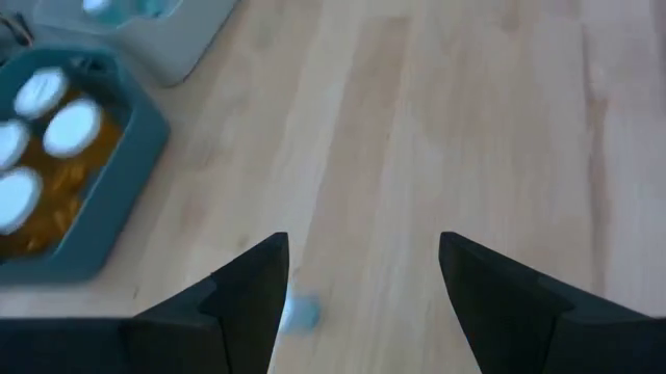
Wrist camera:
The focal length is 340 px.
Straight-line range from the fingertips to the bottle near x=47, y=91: 33 centimetres.
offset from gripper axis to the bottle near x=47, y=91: Left by 26 centimetres, up by 4 centimetres.
